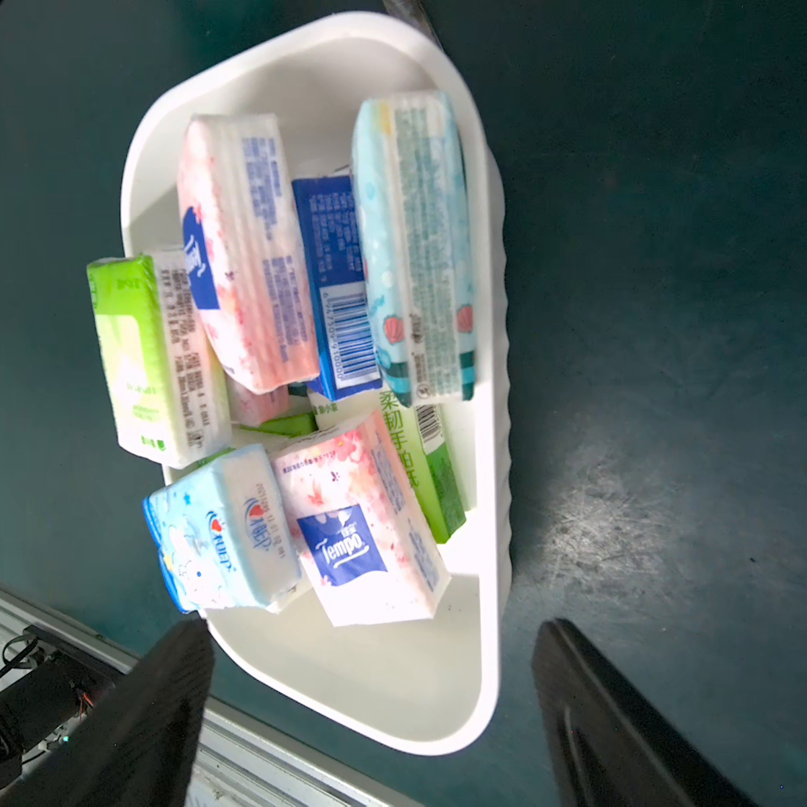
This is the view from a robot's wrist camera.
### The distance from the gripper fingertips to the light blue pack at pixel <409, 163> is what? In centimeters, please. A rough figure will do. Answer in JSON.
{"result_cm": 11}

